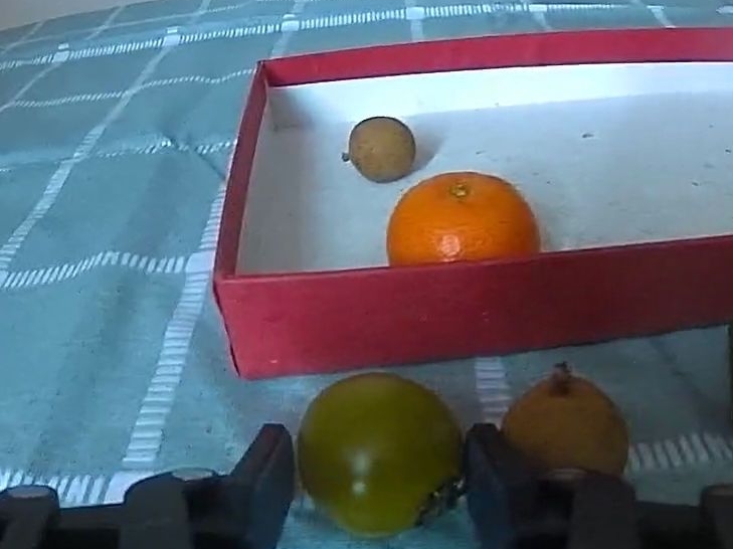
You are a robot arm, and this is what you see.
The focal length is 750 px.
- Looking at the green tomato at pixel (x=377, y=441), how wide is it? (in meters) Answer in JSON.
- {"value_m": 0.03}
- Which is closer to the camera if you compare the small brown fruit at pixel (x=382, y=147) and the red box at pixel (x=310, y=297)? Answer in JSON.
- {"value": "red box"}
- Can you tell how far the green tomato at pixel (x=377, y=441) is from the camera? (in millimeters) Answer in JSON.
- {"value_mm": 143}
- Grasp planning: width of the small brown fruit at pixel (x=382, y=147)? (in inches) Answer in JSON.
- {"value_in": 1}
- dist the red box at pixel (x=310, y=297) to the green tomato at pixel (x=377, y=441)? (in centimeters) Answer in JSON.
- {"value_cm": 5}
